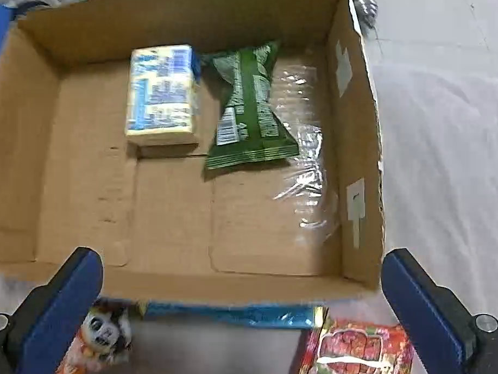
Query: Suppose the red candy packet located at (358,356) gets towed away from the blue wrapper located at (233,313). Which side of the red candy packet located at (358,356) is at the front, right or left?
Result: right
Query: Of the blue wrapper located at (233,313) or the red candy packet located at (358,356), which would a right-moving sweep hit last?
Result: the red candy packet
